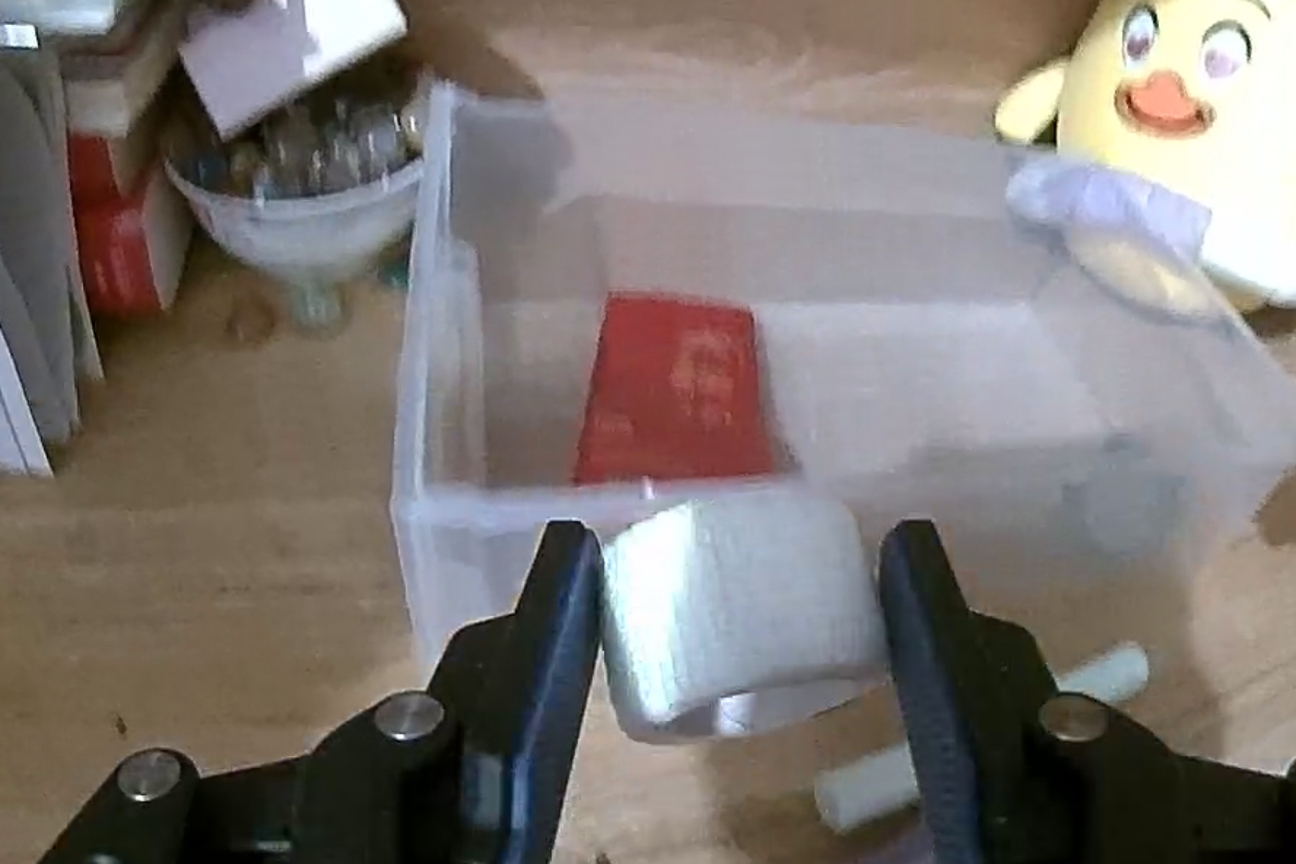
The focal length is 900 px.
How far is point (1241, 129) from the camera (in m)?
0.323
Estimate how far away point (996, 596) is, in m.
0.244
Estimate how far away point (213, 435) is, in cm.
24.3
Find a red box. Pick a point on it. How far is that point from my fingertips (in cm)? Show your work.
Where the fingertips would meet: at (741, 555), depth ≈ 13.1 cm
Red box: at (675, 375), depth ≈ 29.1 cm
Forward = object depth - fingertip depth = 29.1 - 13.1 = 16.0 cm
Right of the fingertips ≈ -2.2 cm
Down from the fingertips ≈ -1.7 cm
Total distance = √(forward² + right² + down²) = √(16.0² + (-2.2)² + (-1.7)²) = 16.2 cm
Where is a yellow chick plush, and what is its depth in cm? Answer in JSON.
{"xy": [1219, 73], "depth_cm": 32.5}
